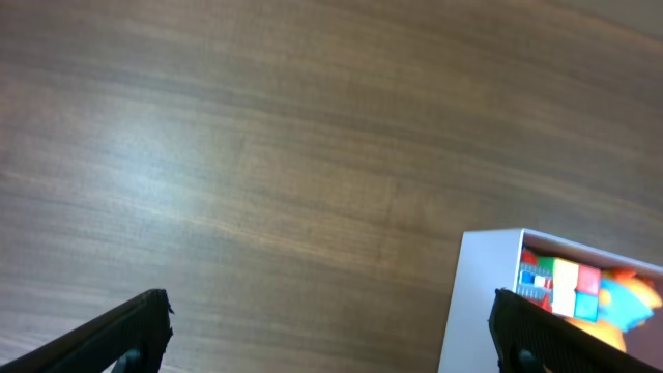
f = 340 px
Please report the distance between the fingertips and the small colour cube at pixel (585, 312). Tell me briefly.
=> 12.9 inches.
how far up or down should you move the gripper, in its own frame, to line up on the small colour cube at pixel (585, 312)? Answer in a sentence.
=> Move the gripper 6.6 inches down.
